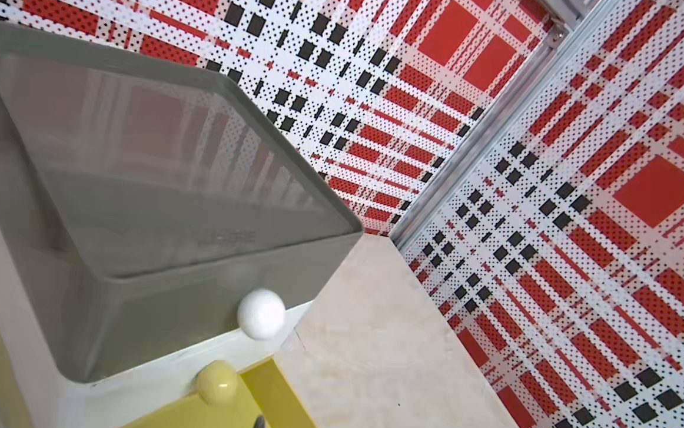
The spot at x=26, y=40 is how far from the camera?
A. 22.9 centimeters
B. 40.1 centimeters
A.
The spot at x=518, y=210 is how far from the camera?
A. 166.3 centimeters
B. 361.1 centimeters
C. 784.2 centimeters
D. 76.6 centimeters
D.
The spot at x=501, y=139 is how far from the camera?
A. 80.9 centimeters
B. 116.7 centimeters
A.
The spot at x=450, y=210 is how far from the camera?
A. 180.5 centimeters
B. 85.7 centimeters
B.
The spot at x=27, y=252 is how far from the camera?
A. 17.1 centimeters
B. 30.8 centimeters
A.
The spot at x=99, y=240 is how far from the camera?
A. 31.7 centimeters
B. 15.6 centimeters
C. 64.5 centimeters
B.
